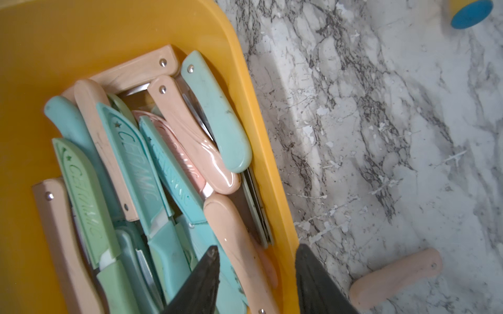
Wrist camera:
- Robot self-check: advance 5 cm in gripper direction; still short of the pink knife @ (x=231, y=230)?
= no
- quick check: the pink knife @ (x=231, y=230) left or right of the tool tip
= left
